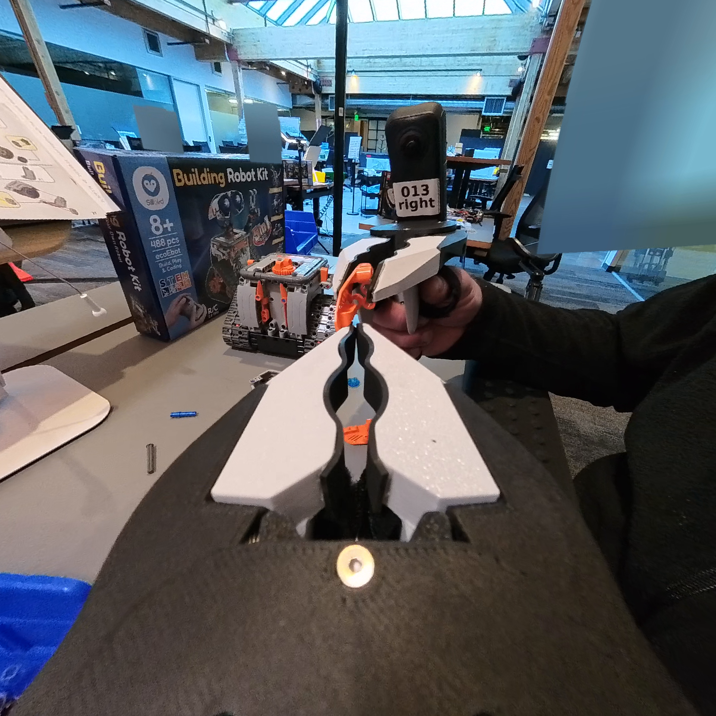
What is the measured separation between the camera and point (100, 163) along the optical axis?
307 mm

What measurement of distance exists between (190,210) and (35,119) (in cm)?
14.6

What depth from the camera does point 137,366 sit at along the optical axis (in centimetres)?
37.9

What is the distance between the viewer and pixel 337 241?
171.4 centimetres

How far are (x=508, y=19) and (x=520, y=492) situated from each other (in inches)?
296.73

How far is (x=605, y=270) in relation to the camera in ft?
12.08

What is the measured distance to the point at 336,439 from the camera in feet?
0.25

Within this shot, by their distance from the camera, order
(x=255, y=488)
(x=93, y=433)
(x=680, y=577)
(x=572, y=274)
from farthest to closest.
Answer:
1. (x=572, y=274)
2. (x=93, y=433)
3. (x=680, y=577)
4. (x=255, y=488)

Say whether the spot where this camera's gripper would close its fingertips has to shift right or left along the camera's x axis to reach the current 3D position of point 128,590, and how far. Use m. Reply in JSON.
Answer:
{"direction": "left", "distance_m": 0.038}

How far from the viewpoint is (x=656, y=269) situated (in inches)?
131.87

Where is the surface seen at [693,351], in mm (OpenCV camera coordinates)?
(257, -5, 230)

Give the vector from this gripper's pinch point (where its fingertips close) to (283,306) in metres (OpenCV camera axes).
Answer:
(-0.094, -0.050, 0.228)

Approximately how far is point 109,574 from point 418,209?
291mm

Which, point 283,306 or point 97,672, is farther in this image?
point 283,306

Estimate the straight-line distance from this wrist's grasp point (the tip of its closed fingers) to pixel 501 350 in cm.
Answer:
22.6

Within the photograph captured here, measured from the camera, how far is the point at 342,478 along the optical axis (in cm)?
25.4

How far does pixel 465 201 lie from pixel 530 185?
2.21 m

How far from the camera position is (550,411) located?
0.32m

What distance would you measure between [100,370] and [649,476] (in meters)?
0.54

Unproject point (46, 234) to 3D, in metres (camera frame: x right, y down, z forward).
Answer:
(-0.279, -0.110, 0.269)

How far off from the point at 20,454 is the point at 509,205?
426.4 centimetres

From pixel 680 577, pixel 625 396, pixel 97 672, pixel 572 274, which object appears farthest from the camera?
pixel 572 274

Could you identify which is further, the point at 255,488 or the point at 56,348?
the point at 56,348

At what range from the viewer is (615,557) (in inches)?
7.79

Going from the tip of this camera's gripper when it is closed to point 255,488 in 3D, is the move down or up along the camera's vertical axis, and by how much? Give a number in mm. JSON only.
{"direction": "down", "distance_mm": 44}

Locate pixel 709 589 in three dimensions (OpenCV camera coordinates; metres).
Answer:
(0.166, 0.110, 0.142)

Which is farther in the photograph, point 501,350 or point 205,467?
point 501,350
